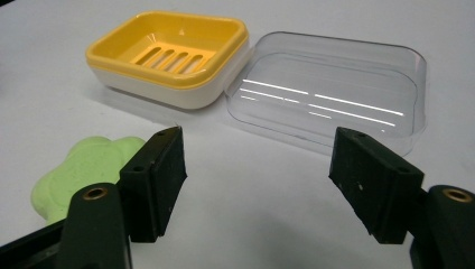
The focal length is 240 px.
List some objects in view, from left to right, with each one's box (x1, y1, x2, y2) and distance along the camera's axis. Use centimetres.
1. green flower-shaped soap: [31, 137, 145, 224]; 12.9 cm
2. yellow soap dish: [86, 11, 251, 109]; 22.6 cm
3. clear plastic lid: [225, 33, 427, 155]; 19.6 cm

